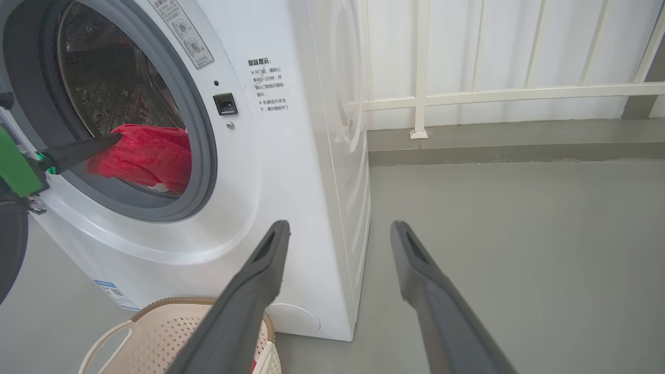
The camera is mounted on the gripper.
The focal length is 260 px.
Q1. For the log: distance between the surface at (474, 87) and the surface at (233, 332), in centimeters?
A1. 124.3

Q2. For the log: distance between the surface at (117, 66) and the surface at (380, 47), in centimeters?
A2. 90.0

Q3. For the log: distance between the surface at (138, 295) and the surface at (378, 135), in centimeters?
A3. 105.7

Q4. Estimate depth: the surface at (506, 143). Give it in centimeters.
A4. 96.7

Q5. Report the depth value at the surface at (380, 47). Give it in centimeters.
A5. 103.2

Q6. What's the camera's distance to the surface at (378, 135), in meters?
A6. 1.194

